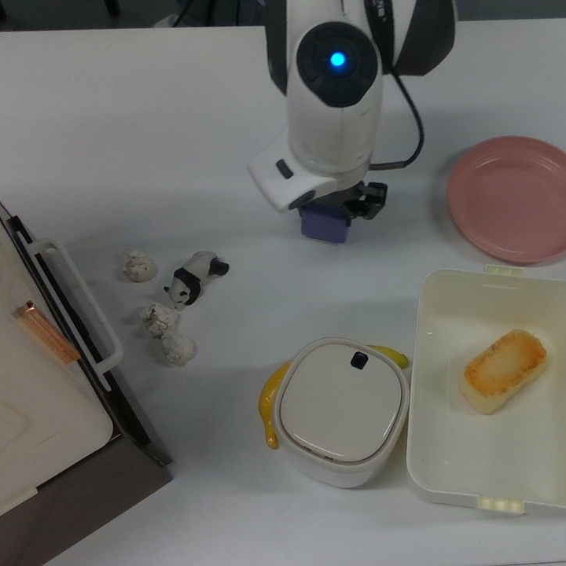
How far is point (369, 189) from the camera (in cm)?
82.3
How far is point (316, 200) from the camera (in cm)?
78.5
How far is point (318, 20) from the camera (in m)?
0.595
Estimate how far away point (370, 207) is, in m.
0.838
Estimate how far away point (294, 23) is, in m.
0.616
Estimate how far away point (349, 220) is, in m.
0.900
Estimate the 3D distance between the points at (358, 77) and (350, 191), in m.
0.207
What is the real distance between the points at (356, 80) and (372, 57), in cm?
2.5
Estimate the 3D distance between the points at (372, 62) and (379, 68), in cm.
0.9
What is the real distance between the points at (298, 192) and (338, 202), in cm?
9.0
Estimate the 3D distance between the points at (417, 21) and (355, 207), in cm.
28.2
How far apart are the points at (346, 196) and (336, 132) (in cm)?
17.1
